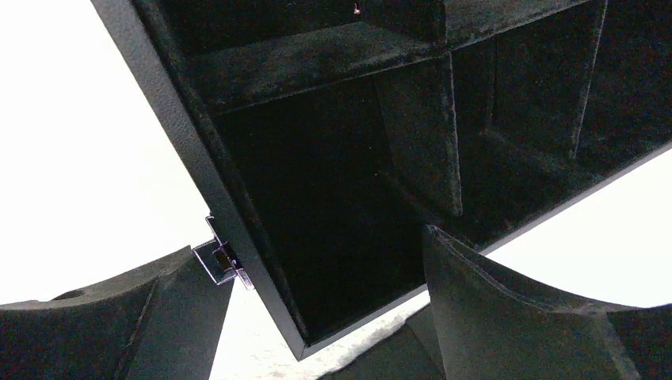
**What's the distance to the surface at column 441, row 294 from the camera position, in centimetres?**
11.6

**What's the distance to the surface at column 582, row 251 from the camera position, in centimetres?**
41.4

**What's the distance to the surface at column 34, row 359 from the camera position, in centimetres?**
5.4

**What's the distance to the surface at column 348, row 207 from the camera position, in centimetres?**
18.2

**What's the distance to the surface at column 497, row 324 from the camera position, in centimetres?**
7.5

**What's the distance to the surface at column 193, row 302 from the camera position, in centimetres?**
10.2

